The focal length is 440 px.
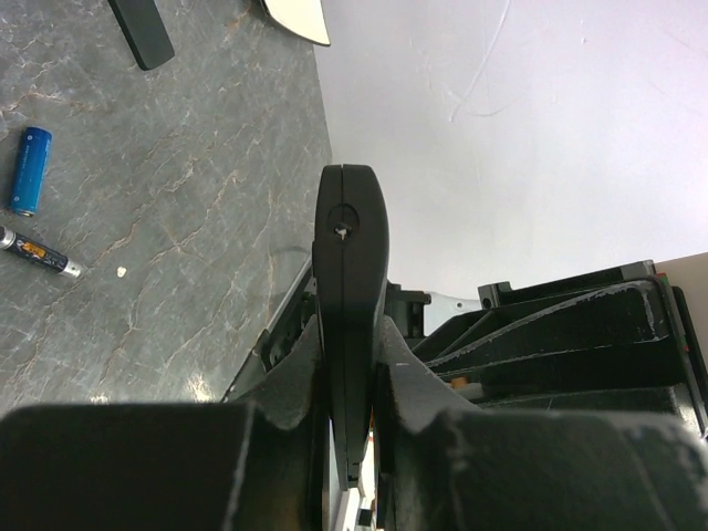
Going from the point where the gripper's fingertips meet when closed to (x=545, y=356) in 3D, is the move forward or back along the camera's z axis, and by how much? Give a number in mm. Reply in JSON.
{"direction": "forward", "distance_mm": 21}

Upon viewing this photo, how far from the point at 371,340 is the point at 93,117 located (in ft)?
0.813

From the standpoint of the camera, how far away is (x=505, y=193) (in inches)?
28.16

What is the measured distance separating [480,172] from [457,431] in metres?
0.710

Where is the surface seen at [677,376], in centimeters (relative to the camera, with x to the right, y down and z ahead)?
(11.2, 3.9, 15.2)

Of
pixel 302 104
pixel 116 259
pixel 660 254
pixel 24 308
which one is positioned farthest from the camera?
pixel 660 254

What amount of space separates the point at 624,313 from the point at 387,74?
0.575 meters

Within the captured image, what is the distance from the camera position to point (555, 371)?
0.168 m

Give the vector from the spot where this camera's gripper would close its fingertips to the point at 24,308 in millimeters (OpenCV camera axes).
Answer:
(-159, 1, 57)

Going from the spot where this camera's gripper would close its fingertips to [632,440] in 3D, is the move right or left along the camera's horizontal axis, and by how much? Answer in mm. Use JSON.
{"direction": "right", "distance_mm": 23}

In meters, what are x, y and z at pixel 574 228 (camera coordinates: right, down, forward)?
(0.359, -0.064, 0.724)

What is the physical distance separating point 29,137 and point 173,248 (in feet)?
0.397

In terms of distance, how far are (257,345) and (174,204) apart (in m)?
0.174

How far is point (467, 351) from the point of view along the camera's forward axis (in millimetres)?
181

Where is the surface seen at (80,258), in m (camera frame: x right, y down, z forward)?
(-0.155, -0.005, 0.237)

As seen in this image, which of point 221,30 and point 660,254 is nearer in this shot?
point 221,30

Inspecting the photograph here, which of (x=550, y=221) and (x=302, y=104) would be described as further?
(x=550, y=221)

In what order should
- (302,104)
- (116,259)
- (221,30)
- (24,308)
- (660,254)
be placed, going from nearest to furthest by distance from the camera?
(24,308), (116,259), (221,30), (302,104), (660,254)

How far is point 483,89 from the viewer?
63.4 centimetres

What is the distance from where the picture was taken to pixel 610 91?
0.606 meters

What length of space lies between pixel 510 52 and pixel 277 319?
0.486 meters

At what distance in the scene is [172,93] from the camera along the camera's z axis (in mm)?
313

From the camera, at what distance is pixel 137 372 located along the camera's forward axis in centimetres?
27.6

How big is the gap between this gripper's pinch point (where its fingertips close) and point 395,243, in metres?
0.658

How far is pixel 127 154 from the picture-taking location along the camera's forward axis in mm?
271

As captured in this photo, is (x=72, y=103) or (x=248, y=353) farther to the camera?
(x=248, y=353)

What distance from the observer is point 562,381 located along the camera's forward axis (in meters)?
0.167
